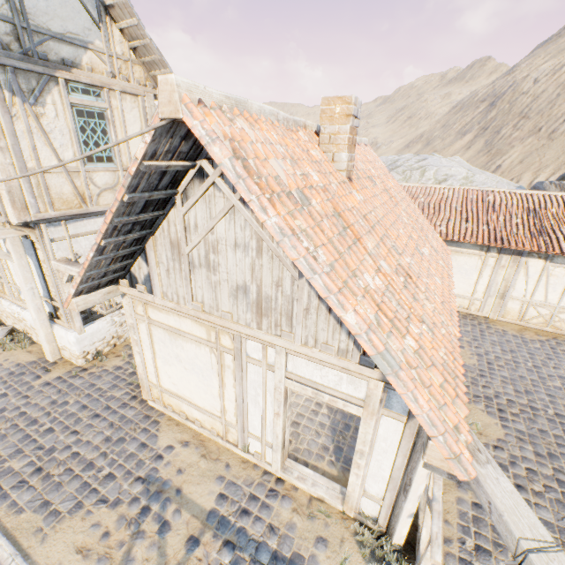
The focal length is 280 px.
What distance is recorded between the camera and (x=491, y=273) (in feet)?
34.6

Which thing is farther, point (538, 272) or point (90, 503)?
point (538, 272)

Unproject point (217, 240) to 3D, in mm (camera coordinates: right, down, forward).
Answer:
(-905, -585, 3939)

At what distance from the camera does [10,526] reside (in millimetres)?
4453

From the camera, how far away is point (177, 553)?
422 centimetres

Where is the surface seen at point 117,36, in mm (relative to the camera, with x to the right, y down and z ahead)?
(-4112, -6140, 7055)

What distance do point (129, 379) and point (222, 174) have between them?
613cm

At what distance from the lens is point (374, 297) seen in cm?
303

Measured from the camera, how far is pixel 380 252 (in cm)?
396

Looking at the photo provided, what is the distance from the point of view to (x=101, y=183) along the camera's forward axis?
7.33 meters

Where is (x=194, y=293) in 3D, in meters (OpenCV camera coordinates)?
(-1.41, 0.18, 4.54)

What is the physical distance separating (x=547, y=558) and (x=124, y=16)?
437 inches

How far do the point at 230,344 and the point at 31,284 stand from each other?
6.02 metres

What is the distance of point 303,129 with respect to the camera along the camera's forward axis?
464 cm

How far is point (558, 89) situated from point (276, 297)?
202ft

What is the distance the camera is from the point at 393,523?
4258 mm

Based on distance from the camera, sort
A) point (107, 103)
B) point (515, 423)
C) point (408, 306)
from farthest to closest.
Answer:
point (107, 103)
point (515, 423)
point (408, 306)

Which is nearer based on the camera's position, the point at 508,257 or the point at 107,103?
the point at 107,103

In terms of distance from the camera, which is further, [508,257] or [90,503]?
[508,257]

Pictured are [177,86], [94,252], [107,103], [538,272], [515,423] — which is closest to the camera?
[177,86]

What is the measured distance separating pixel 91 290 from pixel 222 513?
4398mm

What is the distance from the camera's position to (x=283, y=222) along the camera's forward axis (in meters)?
2.49

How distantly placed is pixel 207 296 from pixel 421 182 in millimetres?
22253
